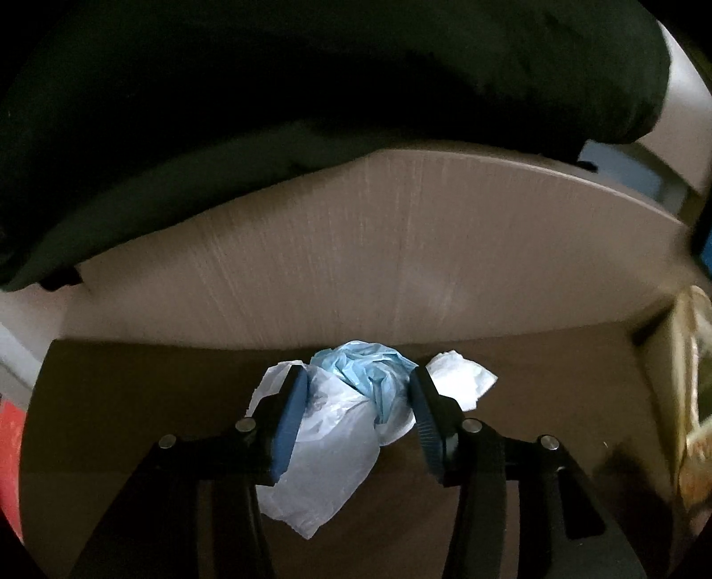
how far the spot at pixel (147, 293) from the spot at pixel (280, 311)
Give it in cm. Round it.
9cm.
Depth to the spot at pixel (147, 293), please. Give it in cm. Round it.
13cm.
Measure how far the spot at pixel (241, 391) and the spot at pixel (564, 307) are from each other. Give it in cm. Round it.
21cm.
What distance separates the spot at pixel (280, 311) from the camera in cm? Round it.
14cm.
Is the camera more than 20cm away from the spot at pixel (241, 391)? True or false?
False.
